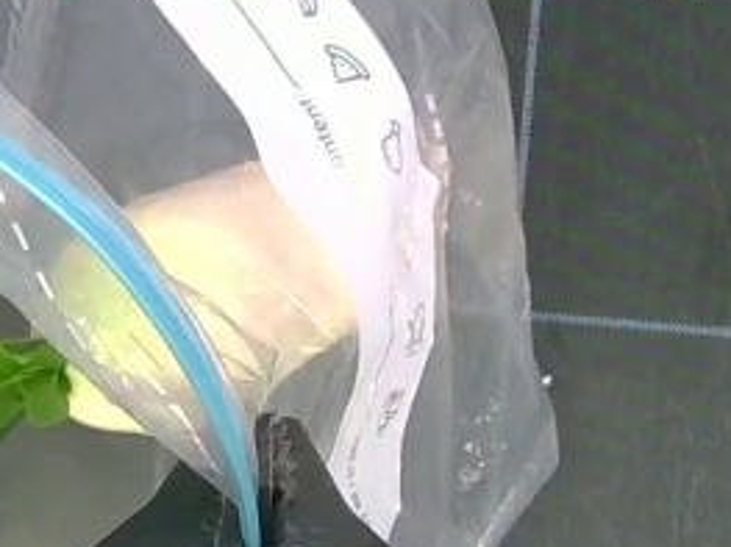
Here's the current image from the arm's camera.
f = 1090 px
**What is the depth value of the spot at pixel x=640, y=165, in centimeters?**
34.7 cm, roughly.

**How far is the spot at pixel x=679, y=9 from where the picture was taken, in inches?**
The camera is 13.8 in from the spot at pixel x=679, y=9.

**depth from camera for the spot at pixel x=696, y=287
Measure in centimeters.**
The depth is 34.4 cm.

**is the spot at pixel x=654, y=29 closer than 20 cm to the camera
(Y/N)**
N.

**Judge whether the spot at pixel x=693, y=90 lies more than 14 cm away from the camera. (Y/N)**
Y.

